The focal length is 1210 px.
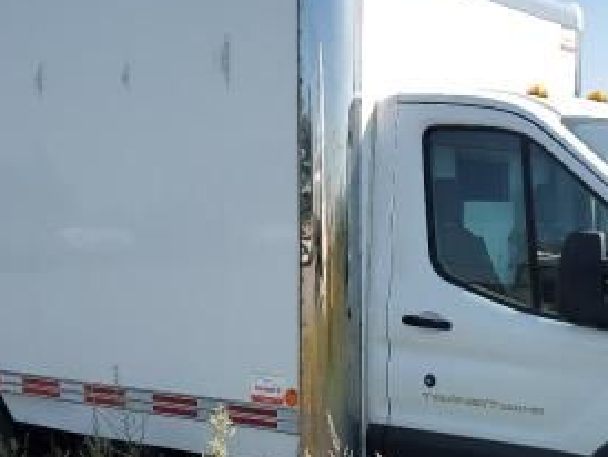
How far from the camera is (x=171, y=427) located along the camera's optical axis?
605cm

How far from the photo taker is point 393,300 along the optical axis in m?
5.50

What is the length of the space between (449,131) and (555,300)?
0.97m

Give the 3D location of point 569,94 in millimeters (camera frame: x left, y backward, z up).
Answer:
(-1590, -7206, 805)

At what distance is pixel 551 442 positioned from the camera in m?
5.01

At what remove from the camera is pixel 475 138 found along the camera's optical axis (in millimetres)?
5388

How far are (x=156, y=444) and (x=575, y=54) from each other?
3480 mm

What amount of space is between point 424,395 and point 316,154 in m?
1.19

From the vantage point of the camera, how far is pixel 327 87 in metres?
5.44

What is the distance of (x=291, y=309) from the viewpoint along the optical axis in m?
5.51

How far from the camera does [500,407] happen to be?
5167 mm

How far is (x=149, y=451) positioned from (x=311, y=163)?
1.96 metres

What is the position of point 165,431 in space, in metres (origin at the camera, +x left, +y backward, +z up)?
(0.70, -6.08, -1.02)

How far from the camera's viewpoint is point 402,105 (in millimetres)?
5584

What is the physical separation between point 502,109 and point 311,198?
3.06 feet

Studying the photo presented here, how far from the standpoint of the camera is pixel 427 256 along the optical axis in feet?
17.8

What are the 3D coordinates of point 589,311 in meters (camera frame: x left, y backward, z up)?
(-1.16, -4.83, -0.34)

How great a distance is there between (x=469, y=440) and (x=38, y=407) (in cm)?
263
